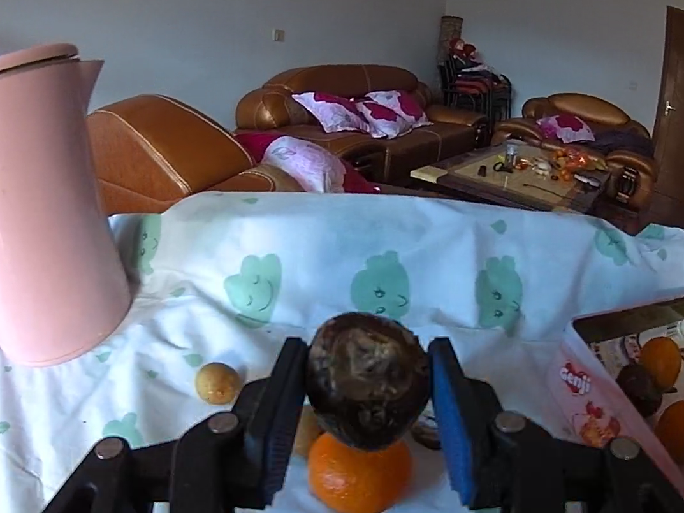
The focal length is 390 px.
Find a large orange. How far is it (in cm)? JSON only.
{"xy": [359, 475], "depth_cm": 14.2}
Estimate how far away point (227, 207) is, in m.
0.315
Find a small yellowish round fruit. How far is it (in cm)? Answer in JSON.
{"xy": [217, 382], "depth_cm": 19.7}
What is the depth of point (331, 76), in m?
2.699
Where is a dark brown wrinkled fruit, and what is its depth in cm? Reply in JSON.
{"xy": [369, 392], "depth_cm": 10.0}
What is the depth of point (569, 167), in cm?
185.6
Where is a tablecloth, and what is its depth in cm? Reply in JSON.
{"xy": [60, 427], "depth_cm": 16.1}
